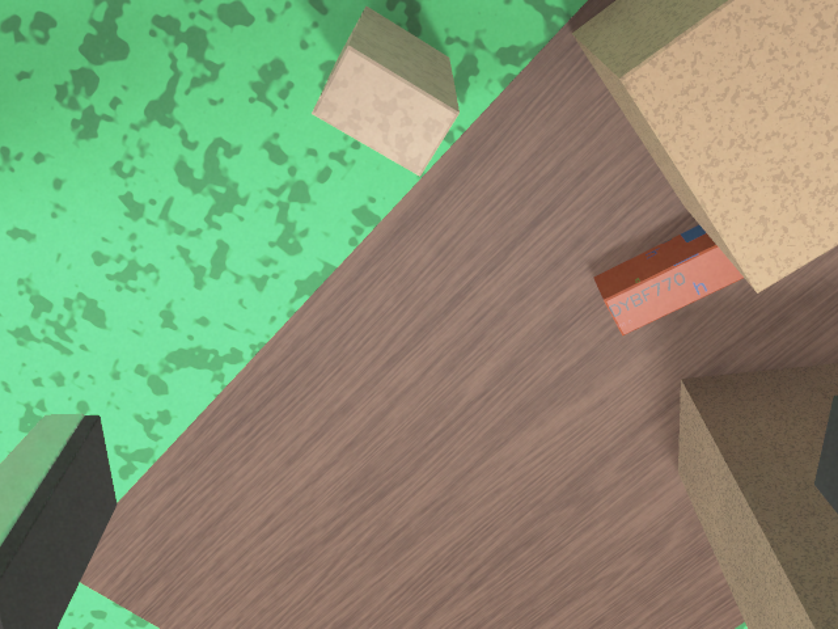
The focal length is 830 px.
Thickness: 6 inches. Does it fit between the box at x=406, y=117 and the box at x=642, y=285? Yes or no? No.
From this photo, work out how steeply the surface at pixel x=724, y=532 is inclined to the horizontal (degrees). 90 degrees.
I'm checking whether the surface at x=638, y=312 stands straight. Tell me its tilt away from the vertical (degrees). 90 degrees.
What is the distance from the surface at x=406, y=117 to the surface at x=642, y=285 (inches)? 5 inches.
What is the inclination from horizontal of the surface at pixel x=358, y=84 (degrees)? 0 degrees.
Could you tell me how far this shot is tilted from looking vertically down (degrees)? 27 degrees.
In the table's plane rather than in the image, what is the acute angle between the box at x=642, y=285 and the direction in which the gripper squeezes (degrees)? 30 degrees.
